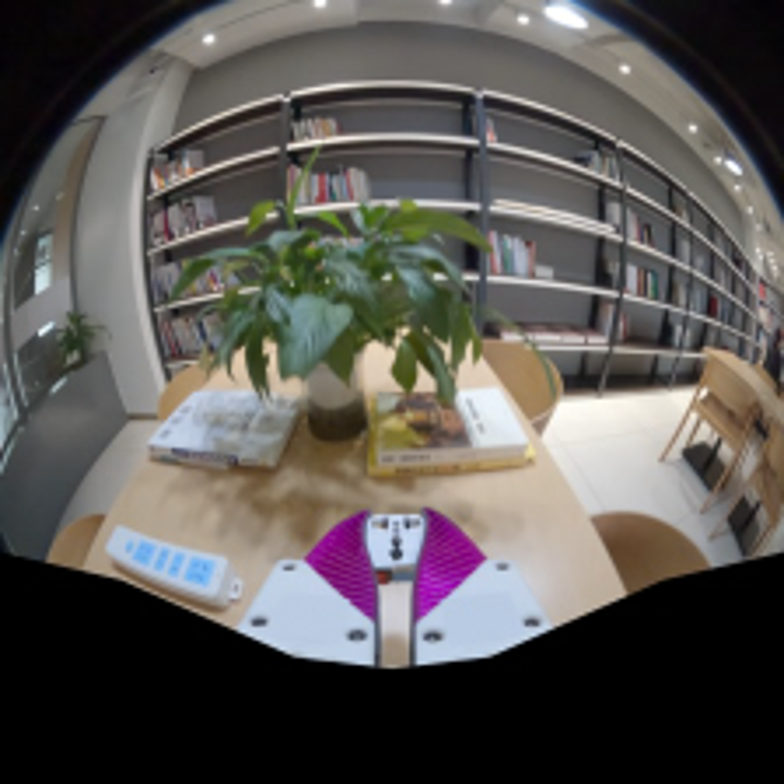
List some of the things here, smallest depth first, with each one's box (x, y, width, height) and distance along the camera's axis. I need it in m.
yellow book: [368, 388, 168, 88], 0.413 m
white book: [147, 388, 154, 81], 0.441 m
glass vase: [304, 357, 64, 84], 0.447 m
wooden chair: [158, 364, 48, 56], 0.744 m
wooden chair: [483, 340, 81, 94], 0.786 m

